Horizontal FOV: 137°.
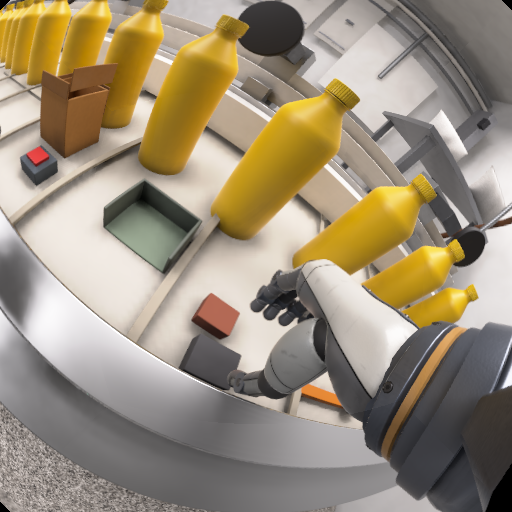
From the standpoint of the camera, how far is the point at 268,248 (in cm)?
43.7

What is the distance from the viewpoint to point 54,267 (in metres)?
0.19

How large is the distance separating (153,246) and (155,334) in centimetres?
12.6

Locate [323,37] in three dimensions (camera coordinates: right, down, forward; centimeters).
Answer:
(88.9, -287.8, 165.3)

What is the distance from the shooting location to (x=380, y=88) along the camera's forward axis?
6.217ft

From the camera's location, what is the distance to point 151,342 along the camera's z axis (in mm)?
225

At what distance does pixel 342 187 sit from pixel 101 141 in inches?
24.66

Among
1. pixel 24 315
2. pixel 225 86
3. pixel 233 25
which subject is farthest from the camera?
pixel 225 86

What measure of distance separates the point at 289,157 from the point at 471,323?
1790 mm

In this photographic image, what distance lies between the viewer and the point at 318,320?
10.2cm

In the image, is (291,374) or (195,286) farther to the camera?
(195,286)

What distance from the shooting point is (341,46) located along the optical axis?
166.0 cm

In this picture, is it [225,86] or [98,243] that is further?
[225,86]

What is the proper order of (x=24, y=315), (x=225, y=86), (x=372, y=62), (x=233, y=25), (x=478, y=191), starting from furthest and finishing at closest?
1. (x=372, y=62)
2. (x=478, y=191)
3. (x=225, y=86)
4. (x=233, y=25)
5. (x=24, y=315)

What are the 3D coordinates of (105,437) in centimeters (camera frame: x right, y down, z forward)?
(-9.5, 11.4, 7.5)

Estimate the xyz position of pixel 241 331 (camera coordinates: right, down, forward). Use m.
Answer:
(-0.022, 0.112, 0.305)

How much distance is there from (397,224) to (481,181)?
1.46 metres

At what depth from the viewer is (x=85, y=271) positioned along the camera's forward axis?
0.702 ft

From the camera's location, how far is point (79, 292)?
0.20 metres

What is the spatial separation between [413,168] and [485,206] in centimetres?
221.9

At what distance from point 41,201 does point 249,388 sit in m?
0.36

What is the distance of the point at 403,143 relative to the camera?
7.864 ft
